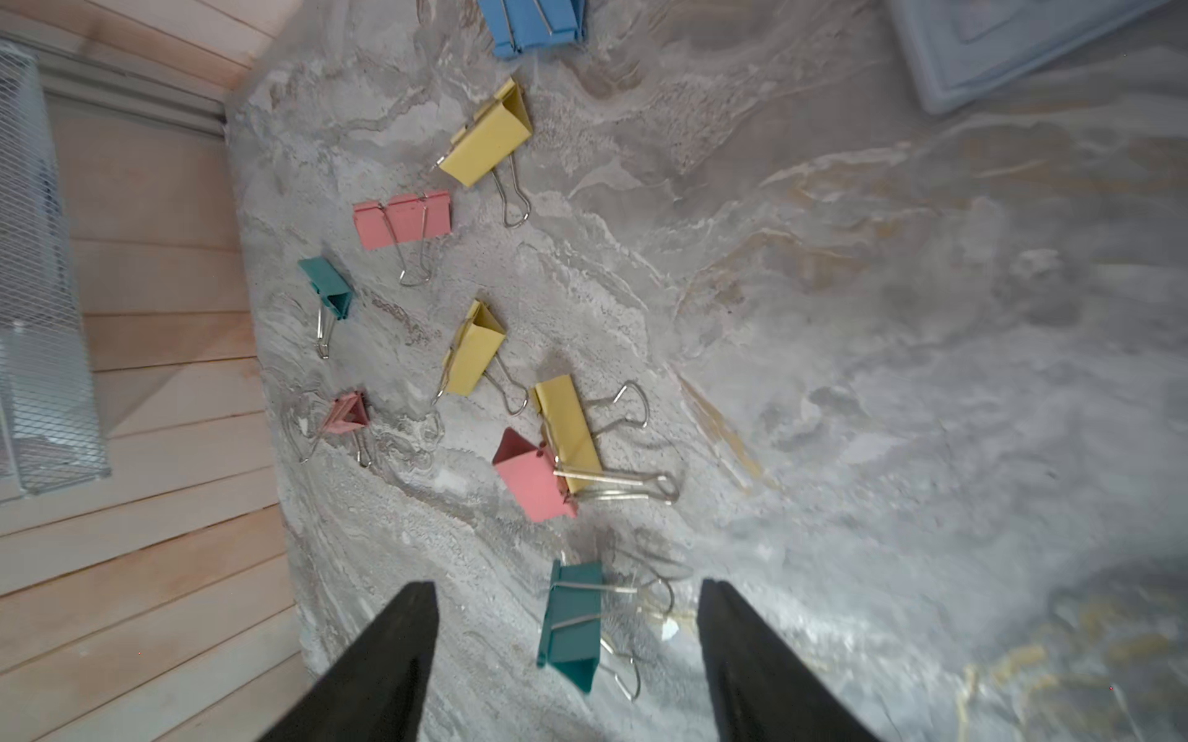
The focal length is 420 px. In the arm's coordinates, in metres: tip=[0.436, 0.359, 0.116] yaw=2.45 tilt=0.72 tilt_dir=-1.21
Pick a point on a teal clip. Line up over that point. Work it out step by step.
Teal clip: pixel (568, 626)
Where the gripper would land: (714, 471)
Offset right in the picture ≈ -0.045 m
Offset up in the picture ≈ -0.063 m
Picture right, in the arm's axes = (cos(yaw), sin(yaw)) = (cos(2.45), sin(2.45)) = (-0.770, 0.638)
Picture up, in the arm's axes = (-sin(yaw), cos(yaw)) = (-0.638, -0.770)
Move = offset right * picture right + offset up * picture up = -0.045 * (-0.770, 0.638) + (-0.063) * (-0.638, -0.770) = (0.075, 0.020) m
Goal = tip + move = (0.436, 0.359) + (0.075, 0.020) = (0.511, 0.379) m
Distance to move = sqrt(0.075^2 + 0.020^2) = 0.078 m
Lined up before moving (within 0.02 m)? 0.078 >= 0.02, so no
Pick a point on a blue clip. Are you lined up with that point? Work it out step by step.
Blue clip: pixel (533, 26)
Where the gripper would land: (714, 471)
Offset right in the picture ≈ -0.083 m
Offset up in the picture ≈ 0.177 m
Picture right, in the arm's axes = (cos(yaw), sin(yaw)) = (cos(2.45), sin(2.45)) = (-0.770, 0.638)
Picture up, in the arm's axes = (-sin(yaw), cos(yaw)) = (-0.638, -0.770)
Move = offset right * picture right + offset up * picture up = -0.083 * (-0.770, 0.638) + 0.177 * (-0.638, -0.770) = (-0.049, -0.189) m
Goal = tip + move = (0.436, 0.359) + (-0.049, -0.189) = (0.387, 0.170) m
Distance to move = sqrt((-0.049)^2 + (-0.189)^2) = 0.195 m
Lined up (within 0.02 m)? 0.195 >= 0.02, so no
